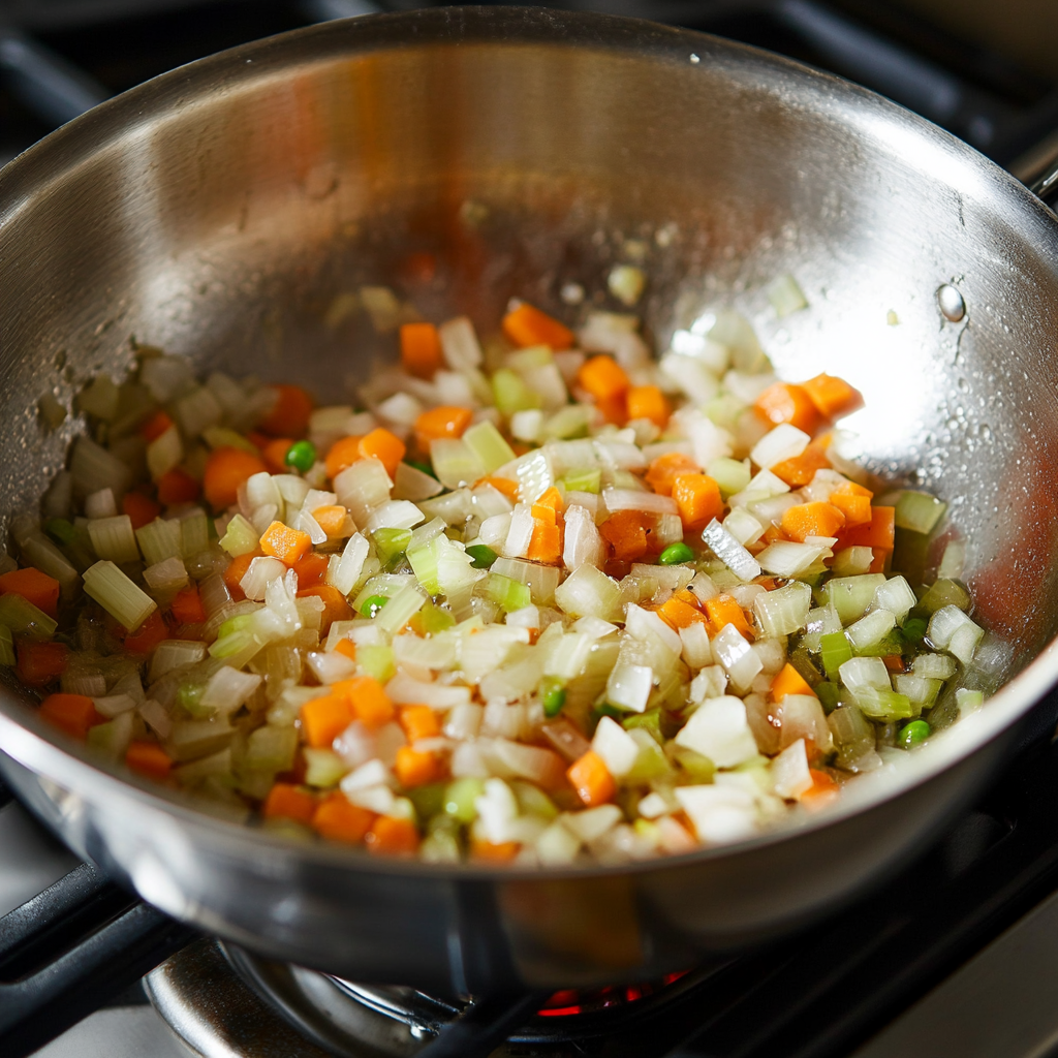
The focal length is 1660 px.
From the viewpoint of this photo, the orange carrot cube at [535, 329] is thirty-seven centimetres away.
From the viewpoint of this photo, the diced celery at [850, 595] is thirty-two centimetres away.
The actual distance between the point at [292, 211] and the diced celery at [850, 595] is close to fourteen centimetres.
